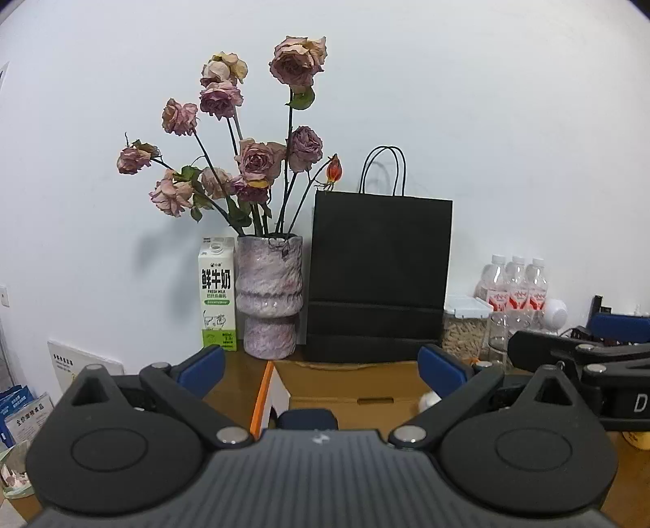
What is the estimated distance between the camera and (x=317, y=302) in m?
0.55

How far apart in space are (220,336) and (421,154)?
57.5 cm

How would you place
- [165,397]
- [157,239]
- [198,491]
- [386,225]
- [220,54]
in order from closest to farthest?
[198,491], [165,397], [220,54], [386,225], [157,239]

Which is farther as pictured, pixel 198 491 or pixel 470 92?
pixel 470 92

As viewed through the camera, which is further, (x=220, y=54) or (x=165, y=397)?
(x=220, y=54)

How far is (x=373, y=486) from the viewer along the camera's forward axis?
4.4 centimetres

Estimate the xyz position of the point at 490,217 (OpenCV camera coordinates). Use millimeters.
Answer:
(383, -125, 609)

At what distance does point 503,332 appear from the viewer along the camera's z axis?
0.54 m

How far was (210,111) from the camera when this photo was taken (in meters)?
0.37

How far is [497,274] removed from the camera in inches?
23.40

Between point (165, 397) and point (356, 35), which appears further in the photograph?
point (356, 35)

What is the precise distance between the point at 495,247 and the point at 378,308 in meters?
0.33

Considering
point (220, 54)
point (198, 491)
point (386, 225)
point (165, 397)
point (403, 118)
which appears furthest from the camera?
point (403, 118)

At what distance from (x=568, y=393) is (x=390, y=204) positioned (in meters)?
0.49

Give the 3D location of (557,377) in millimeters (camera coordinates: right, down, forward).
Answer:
(78, 35, 73)

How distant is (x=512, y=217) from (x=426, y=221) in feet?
0.92

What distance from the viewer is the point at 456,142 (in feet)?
1.92

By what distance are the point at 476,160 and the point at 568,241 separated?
0.34m

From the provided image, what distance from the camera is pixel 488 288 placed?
0.59m

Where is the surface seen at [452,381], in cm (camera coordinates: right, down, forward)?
(5.2, 4.3, 10.7)

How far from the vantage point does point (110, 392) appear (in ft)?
0.22

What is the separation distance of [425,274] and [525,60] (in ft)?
2.19

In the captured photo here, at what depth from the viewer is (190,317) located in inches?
27.58
